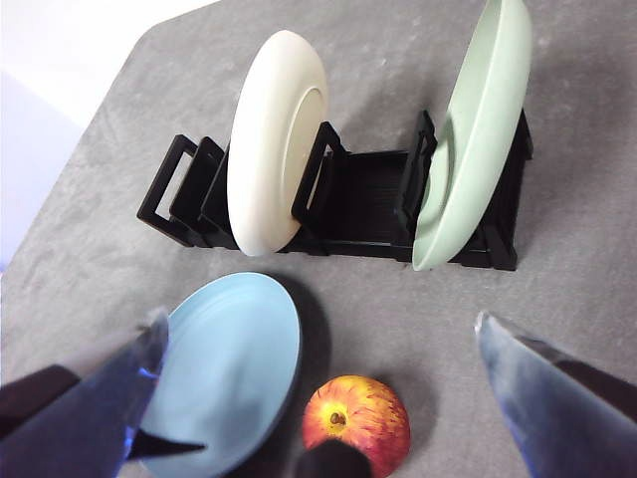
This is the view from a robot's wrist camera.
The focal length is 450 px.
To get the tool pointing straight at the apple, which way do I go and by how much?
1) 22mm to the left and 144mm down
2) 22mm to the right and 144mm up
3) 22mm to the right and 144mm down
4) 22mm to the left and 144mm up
3
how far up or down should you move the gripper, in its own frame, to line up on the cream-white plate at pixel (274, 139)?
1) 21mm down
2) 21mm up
2
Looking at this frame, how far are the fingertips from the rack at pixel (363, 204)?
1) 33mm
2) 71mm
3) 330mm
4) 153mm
3
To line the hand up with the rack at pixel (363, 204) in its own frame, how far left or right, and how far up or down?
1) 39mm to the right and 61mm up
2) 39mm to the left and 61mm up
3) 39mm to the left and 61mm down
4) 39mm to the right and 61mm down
4
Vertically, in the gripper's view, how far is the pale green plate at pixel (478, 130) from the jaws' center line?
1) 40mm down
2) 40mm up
2
